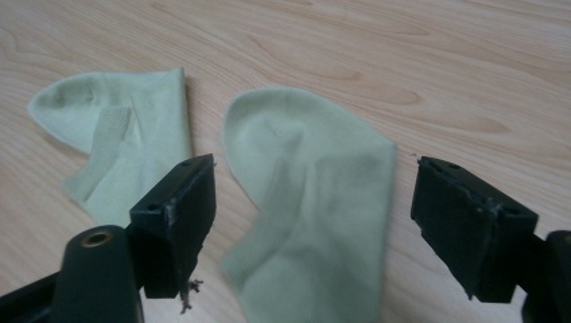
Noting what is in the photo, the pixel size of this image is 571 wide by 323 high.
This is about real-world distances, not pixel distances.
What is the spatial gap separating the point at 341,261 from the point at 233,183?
7.4 centimetres

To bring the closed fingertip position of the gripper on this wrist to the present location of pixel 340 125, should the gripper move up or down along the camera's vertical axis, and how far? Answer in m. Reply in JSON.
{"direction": "up", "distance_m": 0.028}

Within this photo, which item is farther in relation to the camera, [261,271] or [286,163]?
[286,163]

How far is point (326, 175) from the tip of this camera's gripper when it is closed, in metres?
0.055

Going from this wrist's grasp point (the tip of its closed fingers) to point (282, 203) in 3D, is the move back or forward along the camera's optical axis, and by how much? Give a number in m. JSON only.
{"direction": "forward", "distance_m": 0.048}

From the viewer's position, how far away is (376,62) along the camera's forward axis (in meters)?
0.205

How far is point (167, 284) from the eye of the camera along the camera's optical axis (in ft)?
0.231

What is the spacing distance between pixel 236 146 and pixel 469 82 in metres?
0.154

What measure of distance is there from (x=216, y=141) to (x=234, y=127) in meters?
0.016

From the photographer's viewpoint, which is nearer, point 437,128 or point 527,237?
point 527,237

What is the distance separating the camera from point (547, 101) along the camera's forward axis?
0.174 m

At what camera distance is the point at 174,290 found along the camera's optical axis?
71mm

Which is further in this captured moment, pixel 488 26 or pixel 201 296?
pixel 488 26

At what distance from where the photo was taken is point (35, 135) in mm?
209

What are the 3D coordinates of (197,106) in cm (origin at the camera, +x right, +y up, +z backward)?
(-6.1, 3.8, -20.4)

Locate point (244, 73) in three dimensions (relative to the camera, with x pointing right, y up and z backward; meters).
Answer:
(-0.030, 0.065, -0.215)

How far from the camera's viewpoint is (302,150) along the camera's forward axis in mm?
176

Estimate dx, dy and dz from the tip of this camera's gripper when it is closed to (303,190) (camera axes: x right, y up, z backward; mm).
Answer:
(2, -10, -51)

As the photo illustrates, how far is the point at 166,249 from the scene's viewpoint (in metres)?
0.068

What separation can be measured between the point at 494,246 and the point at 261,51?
20.0 centimetres

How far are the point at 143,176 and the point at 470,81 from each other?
212 mm

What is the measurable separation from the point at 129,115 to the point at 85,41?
12.5 cm

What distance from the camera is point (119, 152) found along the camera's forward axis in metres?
0.181

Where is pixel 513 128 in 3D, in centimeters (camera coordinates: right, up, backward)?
(13.2, 1.9, -16.7)

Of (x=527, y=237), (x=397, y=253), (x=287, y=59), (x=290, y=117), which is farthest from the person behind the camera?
(x=287, y=59)

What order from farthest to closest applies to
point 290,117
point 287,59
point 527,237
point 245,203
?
1. point 287,59
2. point 290,117
3. point 245,203
4. point 527,237

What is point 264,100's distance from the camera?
200mm
